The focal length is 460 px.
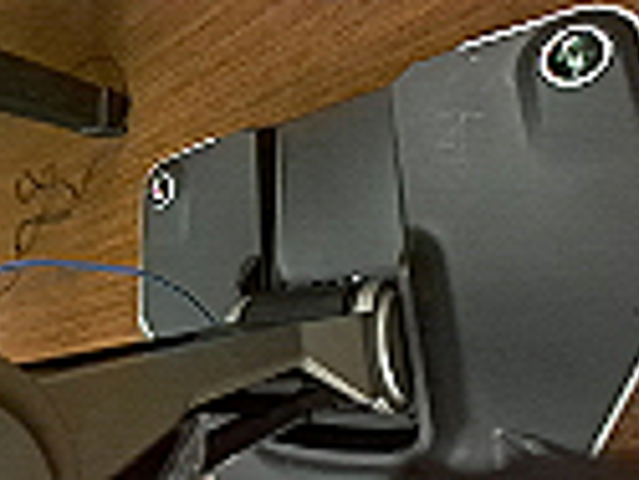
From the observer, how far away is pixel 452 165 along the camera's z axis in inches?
18.55

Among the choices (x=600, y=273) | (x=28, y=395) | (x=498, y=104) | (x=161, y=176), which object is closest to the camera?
(x=28, y=395)

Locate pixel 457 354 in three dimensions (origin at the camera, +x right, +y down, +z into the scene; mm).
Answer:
(126, 106, 434)

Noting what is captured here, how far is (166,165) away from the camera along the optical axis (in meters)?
0.69

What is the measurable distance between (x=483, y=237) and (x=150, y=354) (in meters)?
0.33

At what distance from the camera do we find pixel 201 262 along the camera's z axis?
62.6 cm

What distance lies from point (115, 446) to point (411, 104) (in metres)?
0.43

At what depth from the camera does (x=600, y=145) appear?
41.3 cm

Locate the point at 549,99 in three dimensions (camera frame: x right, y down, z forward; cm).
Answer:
(21.0, -12.9, 43.7)

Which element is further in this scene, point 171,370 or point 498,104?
point 498,104

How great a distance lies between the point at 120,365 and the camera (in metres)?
0.20

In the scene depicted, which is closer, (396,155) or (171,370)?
(171,370)

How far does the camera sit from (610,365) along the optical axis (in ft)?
1.25

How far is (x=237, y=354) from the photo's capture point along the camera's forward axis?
0.28 metres

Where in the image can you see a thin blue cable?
(28, 262)

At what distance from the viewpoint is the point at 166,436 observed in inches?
8.17

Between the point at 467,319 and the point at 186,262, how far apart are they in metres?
0.39

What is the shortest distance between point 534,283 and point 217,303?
1.224ft
